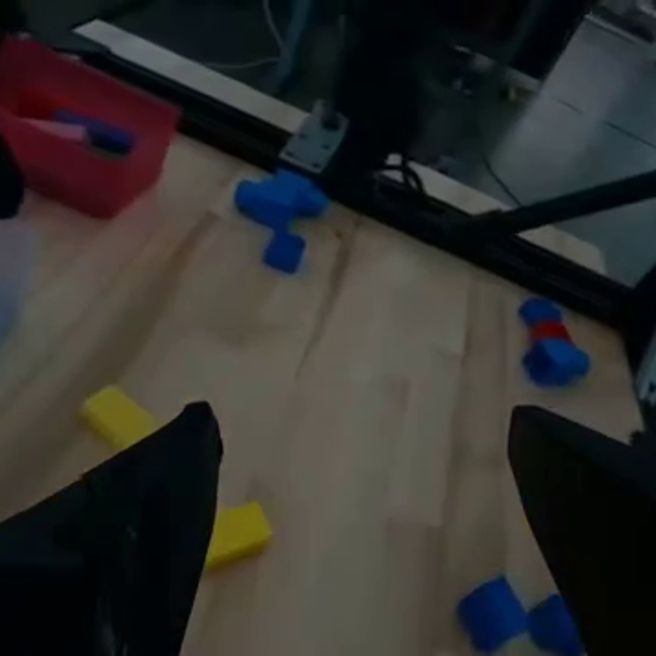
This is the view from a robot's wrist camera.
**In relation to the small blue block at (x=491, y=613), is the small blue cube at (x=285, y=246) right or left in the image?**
left

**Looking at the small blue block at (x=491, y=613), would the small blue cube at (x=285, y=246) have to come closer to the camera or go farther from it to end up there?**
closer

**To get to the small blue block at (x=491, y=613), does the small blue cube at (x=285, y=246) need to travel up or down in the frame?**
down

